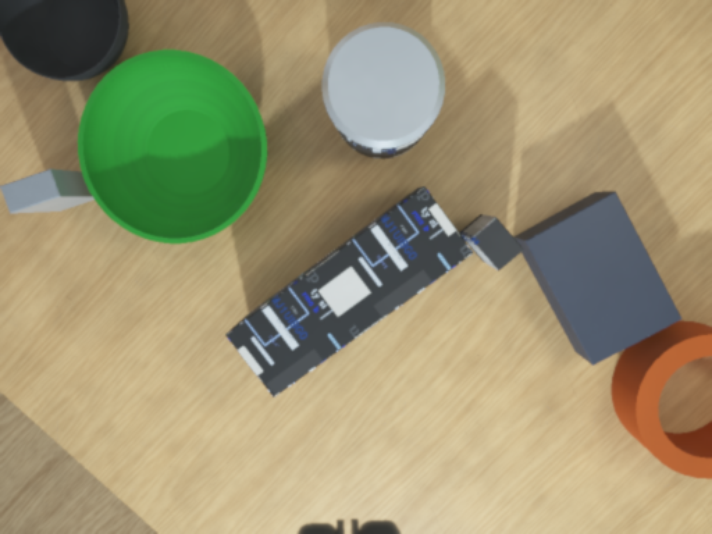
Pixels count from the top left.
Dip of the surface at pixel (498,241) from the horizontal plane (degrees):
0°
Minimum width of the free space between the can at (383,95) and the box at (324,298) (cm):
2.8 cm
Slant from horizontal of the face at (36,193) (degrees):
1°
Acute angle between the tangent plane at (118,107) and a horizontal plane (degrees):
49°
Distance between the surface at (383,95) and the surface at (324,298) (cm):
13.7 cm
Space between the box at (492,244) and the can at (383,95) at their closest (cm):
7.3 cm
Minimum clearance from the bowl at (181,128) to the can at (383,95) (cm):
4.8 cm
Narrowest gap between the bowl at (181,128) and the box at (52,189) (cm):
0.8 cm
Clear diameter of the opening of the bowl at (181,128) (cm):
12.9 cm
